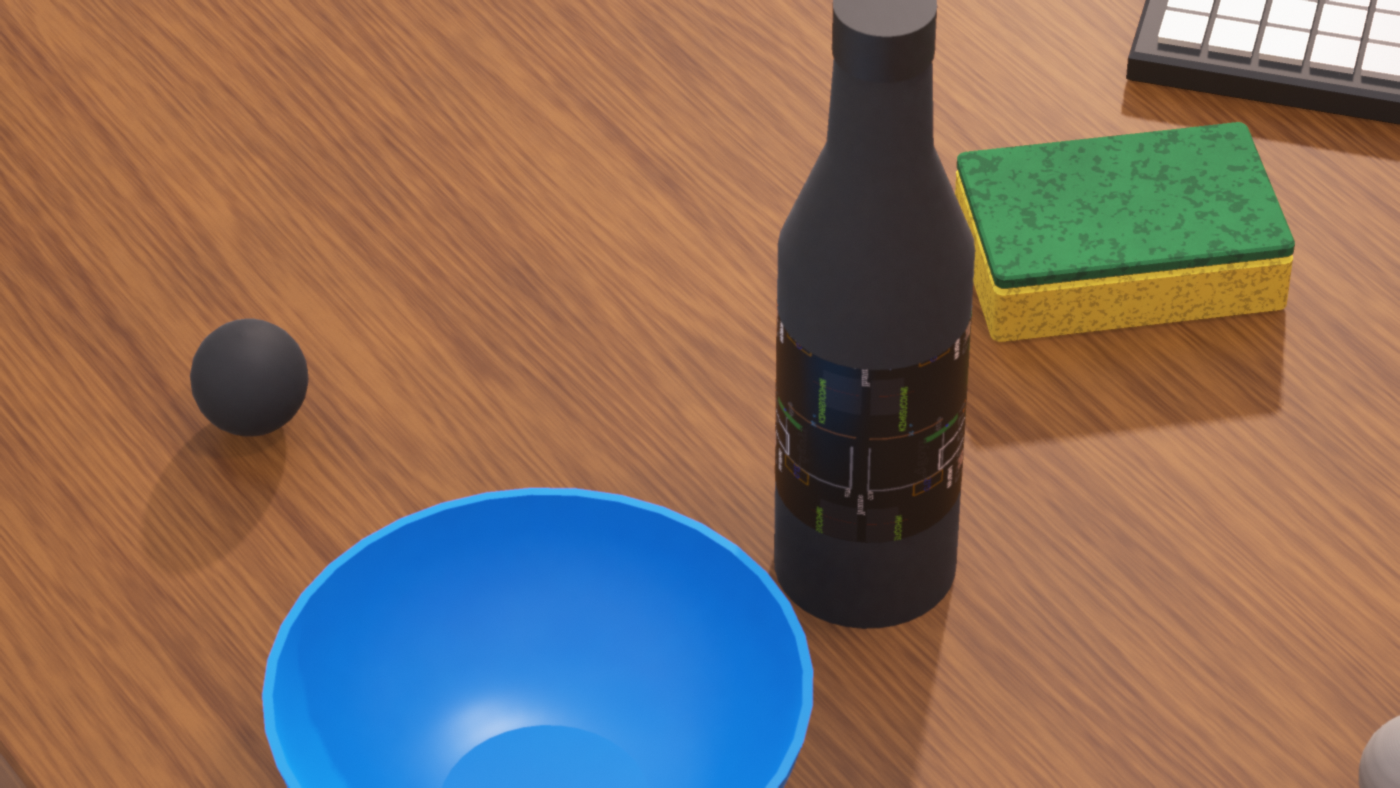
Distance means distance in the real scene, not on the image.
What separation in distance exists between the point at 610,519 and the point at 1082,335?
0.221 metres

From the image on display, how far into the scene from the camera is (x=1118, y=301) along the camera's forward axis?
1.328 m

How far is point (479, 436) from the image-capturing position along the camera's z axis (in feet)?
4.274

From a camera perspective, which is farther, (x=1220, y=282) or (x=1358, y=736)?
(x=1220, y=282)

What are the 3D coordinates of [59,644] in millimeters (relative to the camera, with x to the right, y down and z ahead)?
(-206, 81, 1235)

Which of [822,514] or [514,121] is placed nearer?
[822,514]

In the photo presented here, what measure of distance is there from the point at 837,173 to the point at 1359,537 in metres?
0.250

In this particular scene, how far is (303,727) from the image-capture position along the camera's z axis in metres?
1.157

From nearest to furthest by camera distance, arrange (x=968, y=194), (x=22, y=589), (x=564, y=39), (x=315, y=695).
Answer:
(x=315, y=695) < (x=22, y=589) < (x=968, y=194) < (x=564, y=39)

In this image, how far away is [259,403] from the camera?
4.194 feet

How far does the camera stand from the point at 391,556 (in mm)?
1190

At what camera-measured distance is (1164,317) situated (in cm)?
133.7

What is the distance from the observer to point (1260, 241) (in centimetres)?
132.5

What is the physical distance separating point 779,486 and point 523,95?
0.889ft

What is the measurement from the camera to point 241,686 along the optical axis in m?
1.221

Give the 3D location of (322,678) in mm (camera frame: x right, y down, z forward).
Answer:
(-116, 87, 1173)

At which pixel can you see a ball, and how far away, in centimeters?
(249, 377), 127.6 centimeters

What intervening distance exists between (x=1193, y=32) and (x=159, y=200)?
15.29 inches
